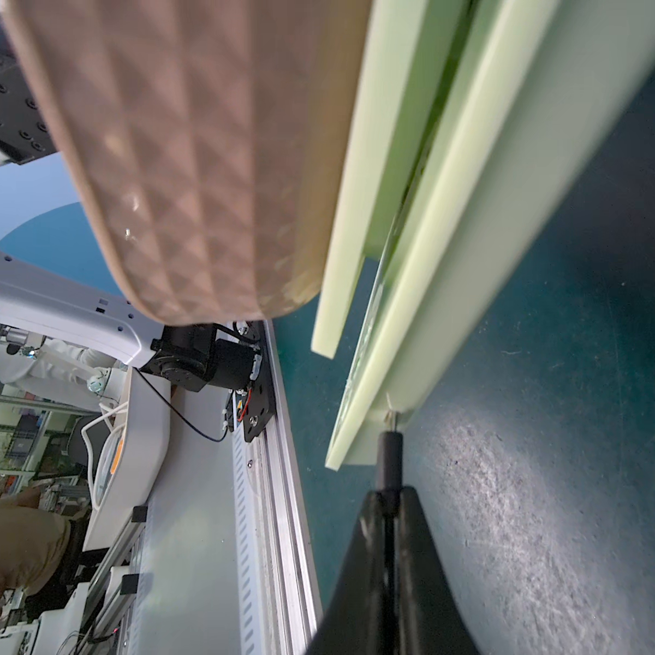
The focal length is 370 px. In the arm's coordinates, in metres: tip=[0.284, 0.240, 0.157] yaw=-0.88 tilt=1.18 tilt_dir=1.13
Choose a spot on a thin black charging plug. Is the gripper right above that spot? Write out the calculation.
Thin black charging plug: pixel (388, 459)
Where the gripper would land: (598, 530)
Gap right in the image ≈ 0.007 m (measured in the arm's xy plane; from this camera angle, the point appears left of the landing spot)
Gap up in the image ≈ 0.011 m
Image right, in the arm's axes = (cos(yaw), sin(yaw)) = (cos(-0.88), sin(-0.88)) = (0.637, -0.771)
Image up, in the arm's axes = (-sin(yaw), cos(yaw)) = (0.771, 0.637)
Move = gap right × image right + gap up × image up = 0.007 × (0.637, -0.771) + 0.011 × (0.771, 0.637) = (0.013, 0.002) m
Goal = tip + move = (0.284, 0.240) + (0.013, 0.002) = (0.297, 0.242) m
Length of the move = √(0.013² + 0.002²) = 0.013 m
Lined up (within 0.02 m)? 0.013 < 0.02, so yes
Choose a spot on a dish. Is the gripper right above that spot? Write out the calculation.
Dish: pixel (197, 143)
Where the gripper would land: (598, 530)
Gap right in the image ≈ 0.033 m (measured in the arm's xy plane; from this camera angle, the point appears left of the landing spot)
Gap up in the image ≈ 0.041 m
Image right, in the arm's axes = (cos(yaw), sin(yaw)) = (cos(-0.88), sin(-0.88)) = (0.637, -0.771)
Image up, in the arm's axes = (-sin(yaw), cos(yaw)) = (0.771, 0.637)
Move = gap right × image right + gap up × image up = 0.033 × (0.637, -0.771) + 0.041 × (0.771, 0.637) = (0.053, 0.001) m
Goal = tip + move = (0.284, 0.240) + (0.053, 0.001) = (0.337, 0.241) m
Length of the move = √(0.053² + 0.001²) = 0.053 m
Lined up (within 0.02 m)? 0.053 ≥ 0.02, so no
